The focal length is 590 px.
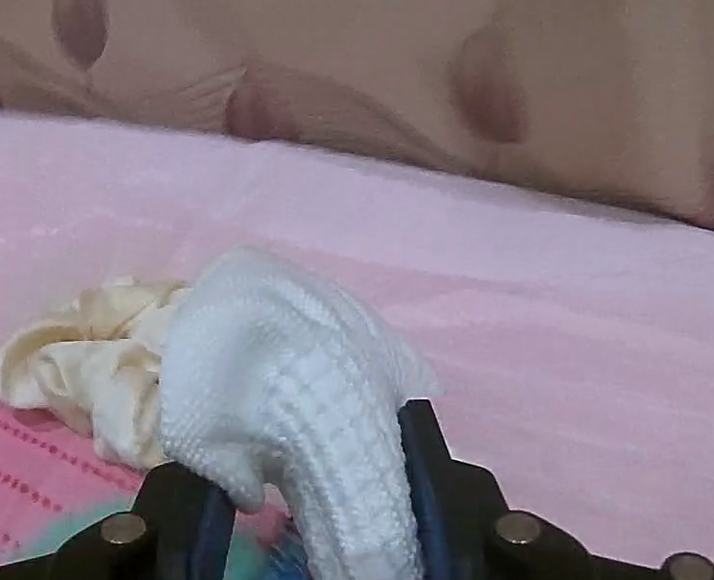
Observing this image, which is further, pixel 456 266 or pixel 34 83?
pixel 34 83

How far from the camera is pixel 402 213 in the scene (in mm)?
295

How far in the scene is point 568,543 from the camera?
75 mm

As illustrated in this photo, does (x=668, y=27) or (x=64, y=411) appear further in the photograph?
(x=668, y=27)

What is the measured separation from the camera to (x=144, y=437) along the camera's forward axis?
171mm

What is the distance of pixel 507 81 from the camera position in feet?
0.950

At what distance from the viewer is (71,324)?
0.662 feet

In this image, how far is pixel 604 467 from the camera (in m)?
0.189

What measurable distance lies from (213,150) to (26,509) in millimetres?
238

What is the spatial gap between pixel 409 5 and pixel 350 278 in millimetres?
150

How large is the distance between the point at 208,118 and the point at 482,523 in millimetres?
353

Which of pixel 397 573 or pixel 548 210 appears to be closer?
pixel 397 573

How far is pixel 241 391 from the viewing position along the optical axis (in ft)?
0.318

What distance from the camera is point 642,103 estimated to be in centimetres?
26.9

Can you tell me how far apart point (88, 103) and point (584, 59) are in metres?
0.349

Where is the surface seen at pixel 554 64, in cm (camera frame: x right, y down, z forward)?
(10.2, -11.2, 27.3)

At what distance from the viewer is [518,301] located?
24.9 centimetres

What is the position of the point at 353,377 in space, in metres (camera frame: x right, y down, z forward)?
(-0.001, 0.015, 0.103)

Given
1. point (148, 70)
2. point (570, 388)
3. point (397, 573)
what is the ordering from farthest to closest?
1. point (148, 70)
2. point (570, 388)
3. point (397, 573)

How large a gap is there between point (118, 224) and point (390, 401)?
231 mm

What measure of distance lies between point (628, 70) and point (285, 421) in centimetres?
25.7

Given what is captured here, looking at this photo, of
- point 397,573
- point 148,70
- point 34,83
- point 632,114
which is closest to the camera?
point 397,573

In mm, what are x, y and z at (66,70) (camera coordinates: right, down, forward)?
(-219, -166, 389)
